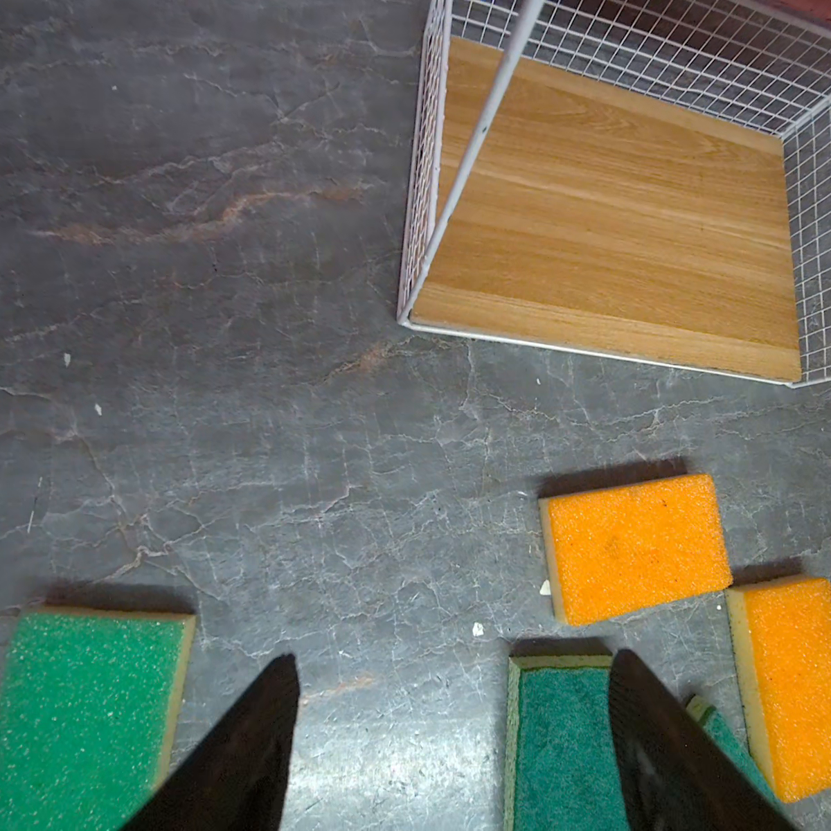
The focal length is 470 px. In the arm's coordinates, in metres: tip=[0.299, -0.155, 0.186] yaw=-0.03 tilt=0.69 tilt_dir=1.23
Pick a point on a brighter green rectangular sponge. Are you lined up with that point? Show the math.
Brighter green rectangular sponge: pixel (82, 719)
Going straight down, the gripper lands at: (372, 570)
Error right in the image ≈ -0.128 m
Error up in the image ≈ -0.052 m
Image right, in the arm's axes = (cos(yaw), sin(yaw)) = (cos(-0.03), sin(-0.03)) = (1.000, -0.030)
Image up, in the arm's axes = (-sin(yaw), cos(yaw)) = (0.030, 1.000)
Move = error right × image right + error up × image up = -0.128 × (1.000, -0.030) + (-0.052) × (0.030, 1.000) = (-0.130, -0.048) m
New position = tip + move = (0.299, -0.155) + (-0.130, -0.048) = (0.169, -0.203) m
Length of the move = √((-0.130)² + (-0.048)²) = 0.139 m
Lined up (within 0.02 m)? 0.139 ≥ 0.02, so no
